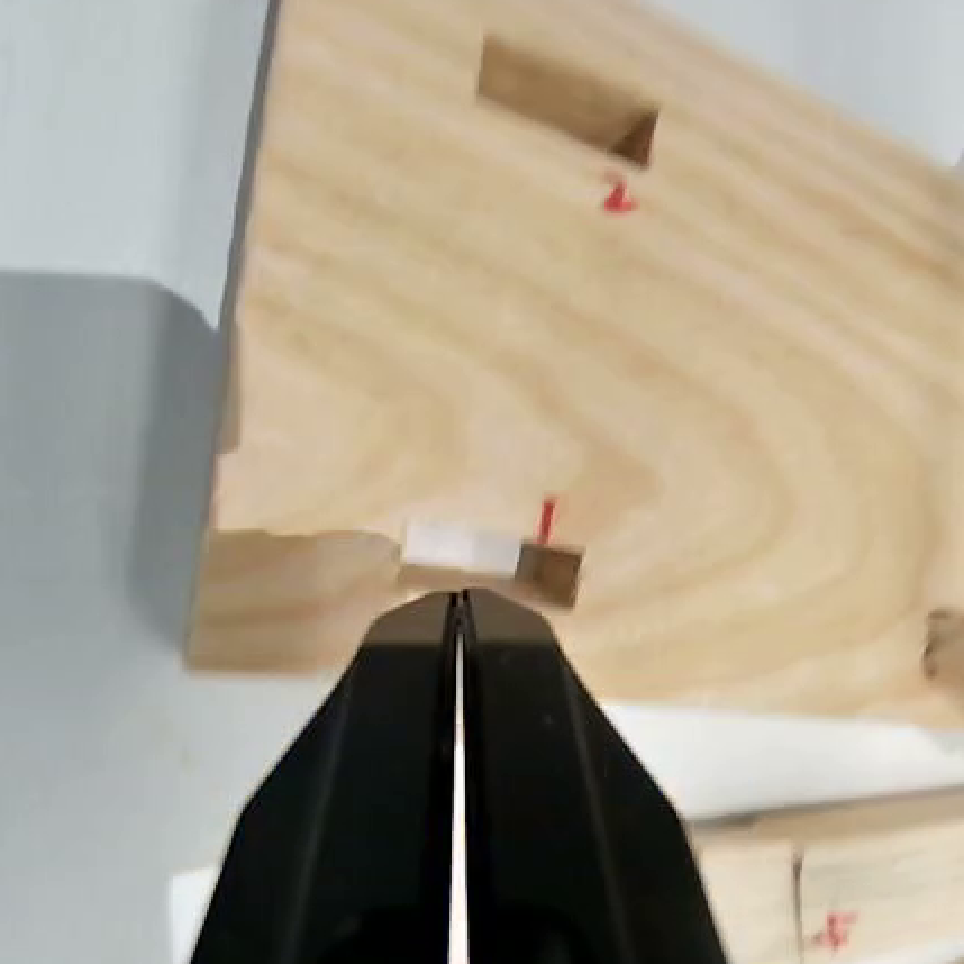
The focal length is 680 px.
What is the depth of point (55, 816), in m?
0.117
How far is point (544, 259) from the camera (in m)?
0.129
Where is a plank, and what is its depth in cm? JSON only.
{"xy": [628, 284], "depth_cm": 13.5}
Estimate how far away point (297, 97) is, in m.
0.112
